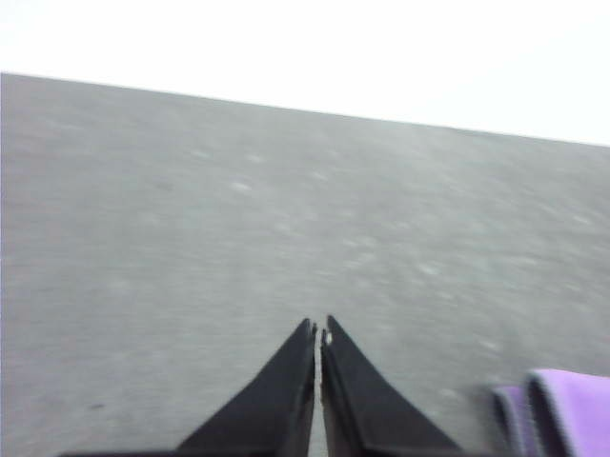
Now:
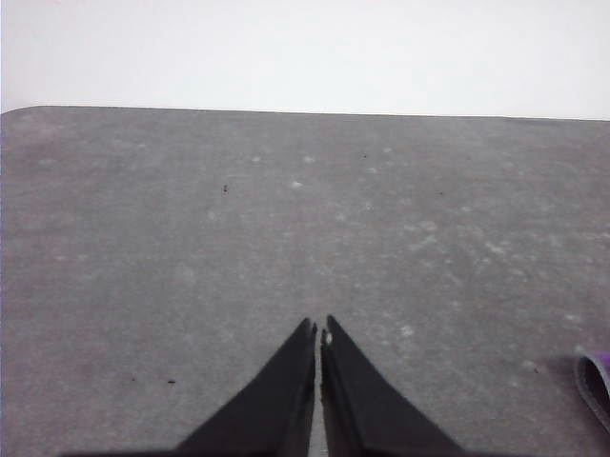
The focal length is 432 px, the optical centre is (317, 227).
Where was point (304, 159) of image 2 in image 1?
[250, 158]
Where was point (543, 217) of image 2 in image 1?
[473, 238]
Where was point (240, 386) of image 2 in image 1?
[170, 413]
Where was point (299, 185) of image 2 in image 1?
[244, 187]
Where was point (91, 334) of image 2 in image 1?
[13, 352]
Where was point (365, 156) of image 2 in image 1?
[313, 160]
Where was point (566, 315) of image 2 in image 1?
[485, 343]
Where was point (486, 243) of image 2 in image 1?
[419, 263]
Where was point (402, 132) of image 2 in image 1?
[351, 136]
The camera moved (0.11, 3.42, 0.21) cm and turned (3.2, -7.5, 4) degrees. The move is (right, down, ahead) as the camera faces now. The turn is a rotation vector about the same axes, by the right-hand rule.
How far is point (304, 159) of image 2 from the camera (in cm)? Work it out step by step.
In image 1: (250, 158)
Lens distortion: small
With the camera's turn undone = (250, 158) rotated by (-3.2, 7.5, -4) degrees = (304, 186)
Disparity in y = 186 - 159 = 27 px
Pixels from centre = 186 - 227 = -41 px
Depth = (focal length * move down - pixels from centre * move ahead) / disparity = (432 * 3.42 - (-41) * 0.21) / 27 = (1477.44 - (-8.61)) / 27 = 1486.05 / 27 = 55.0 cm
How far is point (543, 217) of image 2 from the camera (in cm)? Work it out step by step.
In image 1: (473, 238)
Lens distortion: small
With the camera's turn undone = (473, 238) rotated by (-3.2, 7.5, -4) degrees = (542, 250)
Disparity in y = 250 - 217 = 33 px
Pixels from centre = 250 - 227 = 23 px
Depth = (focal length * move down - pixels from centre * move ahead) / disparity = (432 * 3.42 - 23 * 0.21) / 33 = (1477.44 - 4.83) / 33 = 1472.61 / 33 = 44.6 cm
